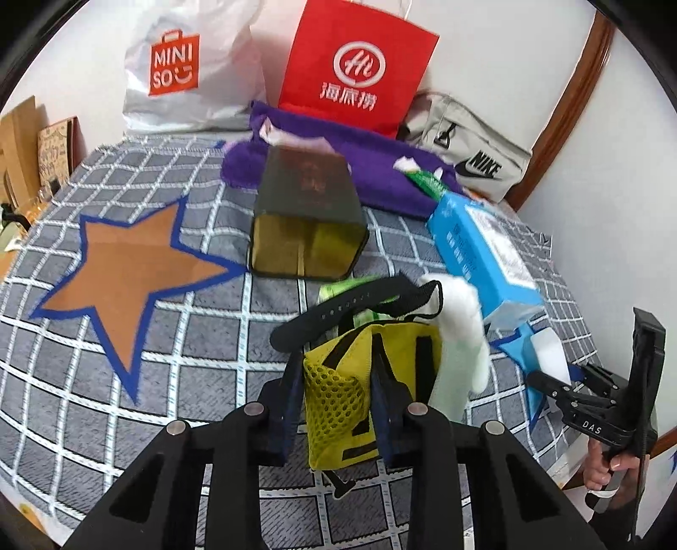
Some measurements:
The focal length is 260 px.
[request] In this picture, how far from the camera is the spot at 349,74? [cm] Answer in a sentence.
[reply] Relative to the camera, the spot at 349,74 sits at a depth of 31.4 centimetres.
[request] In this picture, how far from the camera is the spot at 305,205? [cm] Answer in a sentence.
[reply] Relative to the camera, the spot at 305,205 sits at a depth of 16.4 centimetres.
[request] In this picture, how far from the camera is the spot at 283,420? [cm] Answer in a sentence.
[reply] Relative to the camera, the spot at 283,420 sits at a depth of 7.3 centimetres.
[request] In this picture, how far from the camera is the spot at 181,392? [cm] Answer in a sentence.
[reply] Relative to the camera, the spot at 181,392 sits at a depth of 12.8 centimetres.
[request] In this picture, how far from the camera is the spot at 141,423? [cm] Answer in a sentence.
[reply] Relative to the camera, the spot at 141,423 sits at a depth of 10.8 centimetres.
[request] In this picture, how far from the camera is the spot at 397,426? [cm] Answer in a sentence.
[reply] Relative to the camera, the spot at 397,426 sits at a depth of 7.0 centimetres.
